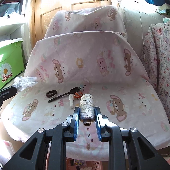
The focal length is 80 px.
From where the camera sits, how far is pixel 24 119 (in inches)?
6.74

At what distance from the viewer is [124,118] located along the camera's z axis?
0.548ft

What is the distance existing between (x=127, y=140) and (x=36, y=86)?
0.39m

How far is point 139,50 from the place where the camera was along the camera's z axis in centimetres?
37.1

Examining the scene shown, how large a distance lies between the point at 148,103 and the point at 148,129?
9.7 centimetres

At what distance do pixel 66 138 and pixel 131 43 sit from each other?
510mm

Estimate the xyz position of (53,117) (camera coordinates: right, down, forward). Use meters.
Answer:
(-0.082, 0.083, 0.186)

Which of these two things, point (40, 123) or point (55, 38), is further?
point (55, 38)

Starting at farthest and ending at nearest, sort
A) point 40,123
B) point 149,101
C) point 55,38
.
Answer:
point 55,38 > point 149,101 > point 40,123

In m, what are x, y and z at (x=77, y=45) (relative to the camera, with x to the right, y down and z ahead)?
(-0.027, -0.133, 0.242)

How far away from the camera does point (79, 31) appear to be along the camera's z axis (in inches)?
14.29

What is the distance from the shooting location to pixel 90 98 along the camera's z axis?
0.13 m

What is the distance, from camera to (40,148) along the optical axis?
42 millimetres

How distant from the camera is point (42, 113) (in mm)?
196

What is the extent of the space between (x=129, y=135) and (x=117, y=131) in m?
0.01

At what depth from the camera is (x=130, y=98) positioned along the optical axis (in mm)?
222

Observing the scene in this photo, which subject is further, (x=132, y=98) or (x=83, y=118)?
(x=132, y=98)
